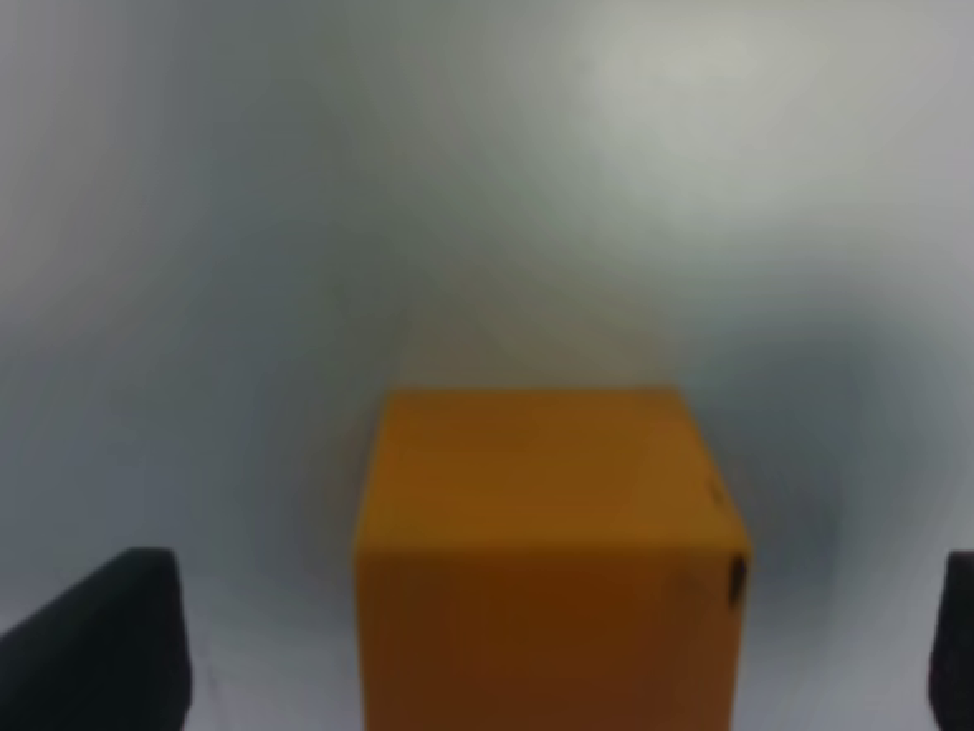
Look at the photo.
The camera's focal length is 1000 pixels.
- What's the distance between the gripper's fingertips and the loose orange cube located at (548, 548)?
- around 16 millimeters
